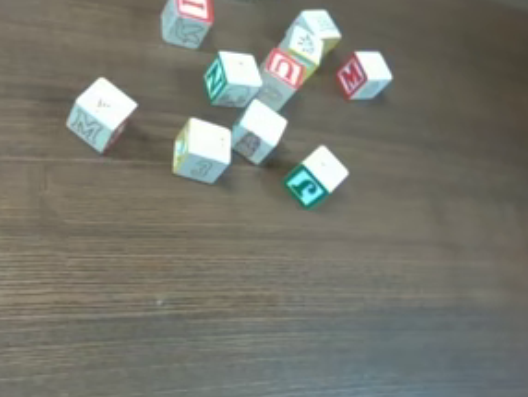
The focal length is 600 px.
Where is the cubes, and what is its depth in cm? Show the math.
Position in the image: (233, 80)
Opposite edges: (204, 80), (261, 80)
Span in pixels = 261 - 204 = 57 px
True span: about 4.3 cm
Depth = focal length * true span / span in pixels = 600 * 4.3 / 57 = 45.3 cm
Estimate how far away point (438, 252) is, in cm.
48.4
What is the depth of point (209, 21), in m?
0.446
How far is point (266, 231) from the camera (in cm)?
42.1
